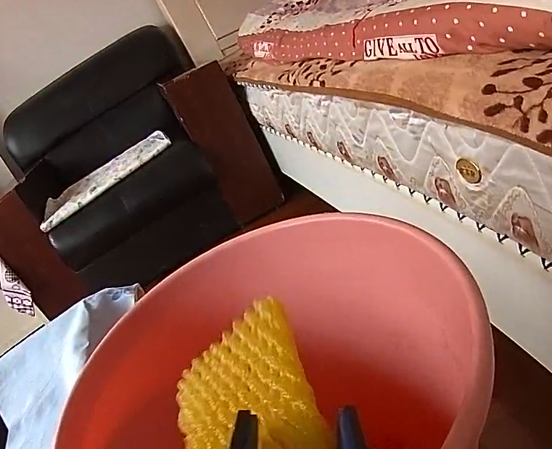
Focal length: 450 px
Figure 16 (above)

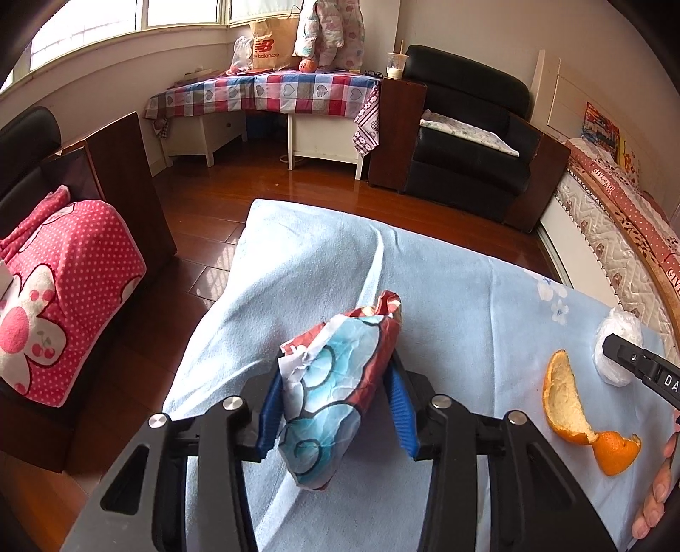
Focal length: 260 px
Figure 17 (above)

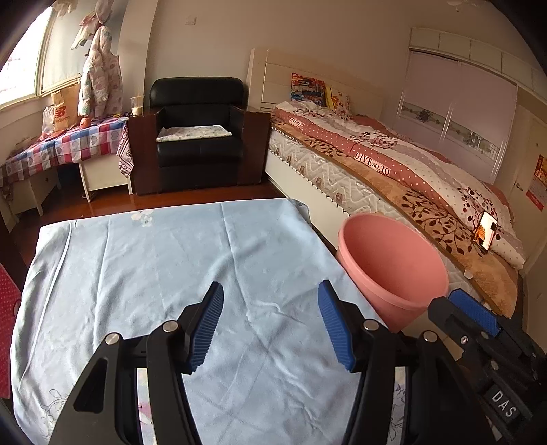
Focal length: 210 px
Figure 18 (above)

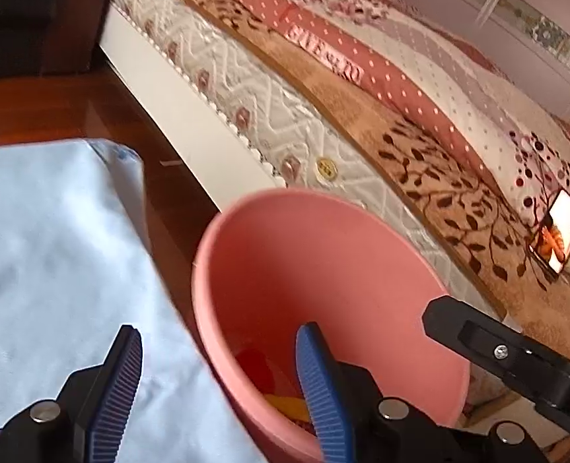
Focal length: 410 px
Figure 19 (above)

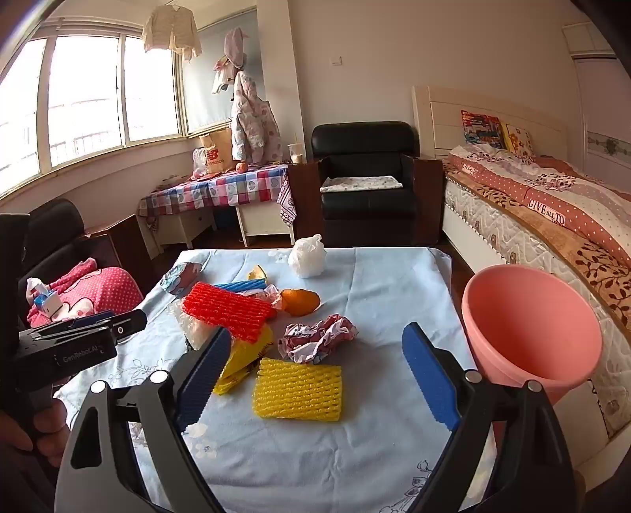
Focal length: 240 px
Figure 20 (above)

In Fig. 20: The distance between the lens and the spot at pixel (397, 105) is 164.3cm.
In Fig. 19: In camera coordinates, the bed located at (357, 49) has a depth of 66.2cm.
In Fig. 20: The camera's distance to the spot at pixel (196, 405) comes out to 6.9cm.
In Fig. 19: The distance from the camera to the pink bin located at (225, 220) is 27.1cm.
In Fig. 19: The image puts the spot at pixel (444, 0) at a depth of 246.6cm.
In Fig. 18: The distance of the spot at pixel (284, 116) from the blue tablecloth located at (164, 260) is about 134.0cm.
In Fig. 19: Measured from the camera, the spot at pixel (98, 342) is 20.9cm away.
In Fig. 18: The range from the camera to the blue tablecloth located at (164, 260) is 26.7cm.
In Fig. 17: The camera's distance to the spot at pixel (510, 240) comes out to 106.3cm.
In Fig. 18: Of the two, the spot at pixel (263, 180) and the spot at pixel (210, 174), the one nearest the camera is the spot at pixel (210, 174).
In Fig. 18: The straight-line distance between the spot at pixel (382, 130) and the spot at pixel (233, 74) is 151.5cm.
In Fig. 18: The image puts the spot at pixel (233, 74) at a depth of 150.7cm.
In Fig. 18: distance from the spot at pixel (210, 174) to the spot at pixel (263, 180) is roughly 43.3cm
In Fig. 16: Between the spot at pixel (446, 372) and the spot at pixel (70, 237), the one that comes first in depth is the spot at pixel (446, 372).
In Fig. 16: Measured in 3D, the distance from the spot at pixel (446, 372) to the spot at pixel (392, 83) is 45.4cm.
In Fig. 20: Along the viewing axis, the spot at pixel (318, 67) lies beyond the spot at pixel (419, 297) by 127.0cm.
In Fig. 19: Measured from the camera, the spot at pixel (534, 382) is 11.6cm away.
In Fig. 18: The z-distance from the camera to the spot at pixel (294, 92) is 163.7cm.
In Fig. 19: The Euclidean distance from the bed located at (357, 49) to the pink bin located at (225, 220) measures 52.9cm.
